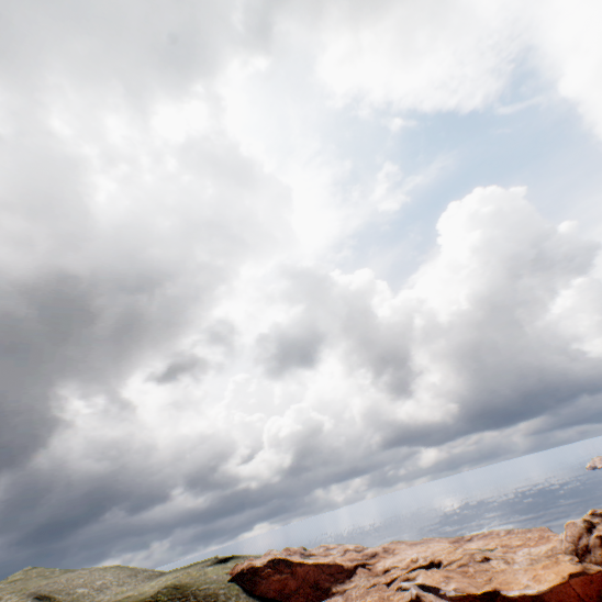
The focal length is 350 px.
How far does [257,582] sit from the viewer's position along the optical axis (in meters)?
71.3

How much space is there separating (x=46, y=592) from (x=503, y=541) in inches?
4019

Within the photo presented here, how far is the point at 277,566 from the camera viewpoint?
73177 mm

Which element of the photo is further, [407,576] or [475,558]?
[475,558]

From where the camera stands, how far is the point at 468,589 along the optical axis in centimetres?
5571

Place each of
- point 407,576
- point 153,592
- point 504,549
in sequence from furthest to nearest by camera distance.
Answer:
point 504,549 → point 153,592 → point 407,576

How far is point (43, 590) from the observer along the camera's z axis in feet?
258

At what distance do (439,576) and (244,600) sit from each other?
3591 cm

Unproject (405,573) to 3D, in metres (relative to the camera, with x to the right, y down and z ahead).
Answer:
(18.08, 47.96, 62.36)

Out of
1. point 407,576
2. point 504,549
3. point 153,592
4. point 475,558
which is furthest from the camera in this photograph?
point 504,549

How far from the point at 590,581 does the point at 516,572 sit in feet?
35.6

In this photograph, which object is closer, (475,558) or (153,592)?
(475,558)

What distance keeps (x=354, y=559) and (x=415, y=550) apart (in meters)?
14.3

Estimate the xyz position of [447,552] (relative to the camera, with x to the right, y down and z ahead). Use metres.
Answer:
(28.72, 50.07, 70.79)

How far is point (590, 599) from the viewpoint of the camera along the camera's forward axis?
49879mm

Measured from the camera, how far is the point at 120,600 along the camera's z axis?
70490mm

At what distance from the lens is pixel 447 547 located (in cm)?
7869

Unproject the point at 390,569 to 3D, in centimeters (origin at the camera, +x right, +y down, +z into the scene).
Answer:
(1844, 5648, 7456)

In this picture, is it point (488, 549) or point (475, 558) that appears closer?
point (475, 558)

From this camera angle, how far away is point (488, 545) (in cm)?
8108

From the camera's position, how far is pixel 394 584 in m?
61.0

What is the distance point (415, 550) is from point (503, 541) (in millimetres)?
20105

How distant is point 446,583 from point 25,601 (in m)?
84.5
